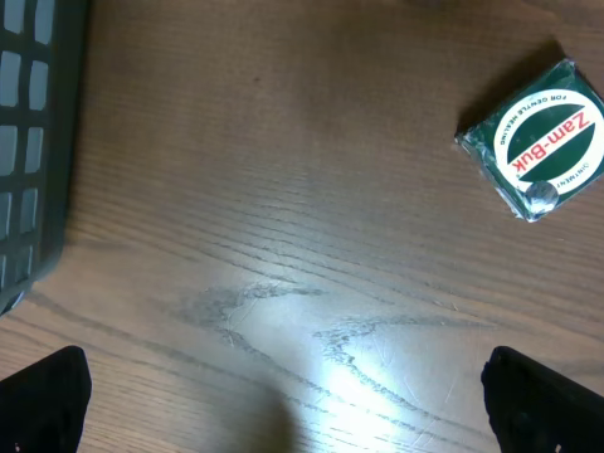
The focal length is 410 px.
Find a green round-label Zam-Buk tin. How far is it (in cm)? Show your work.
Location: (551, 139)
Endpoints: (515, 97), (579, 189)
Span in pixels = √((579 - 515)² + (189 - 97)²) = 112 px
Real span ≈ 6.0 cm
Depth = focal length · real span / span in pixels = 410 · 6.0 / 112 = 22.0 cm
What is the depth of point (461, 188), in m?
0.250
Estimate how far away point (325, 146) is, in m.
0.259
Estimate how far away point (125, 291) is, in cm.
30.1
